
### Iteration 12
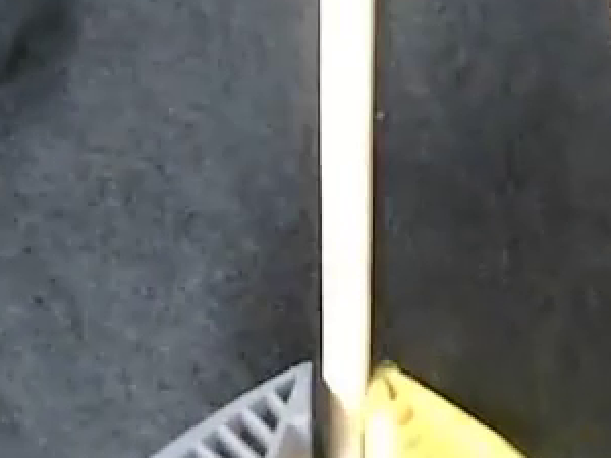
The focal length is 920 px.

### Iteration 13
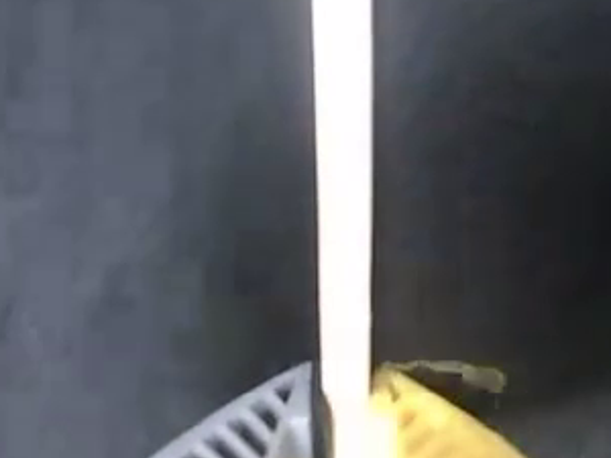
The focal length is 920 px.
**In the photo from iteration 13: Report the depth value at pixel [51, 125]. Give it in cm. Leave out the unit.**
14.0

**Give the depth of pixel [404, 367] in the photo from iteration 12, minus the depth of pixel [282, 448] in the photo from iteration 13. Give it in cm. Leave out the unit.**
2.0

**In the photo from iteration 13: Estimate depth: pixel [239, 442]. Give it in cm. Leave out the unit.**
11.3

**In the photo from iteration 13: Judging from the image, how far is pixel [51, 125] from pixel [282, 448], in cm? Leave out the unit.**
6.1

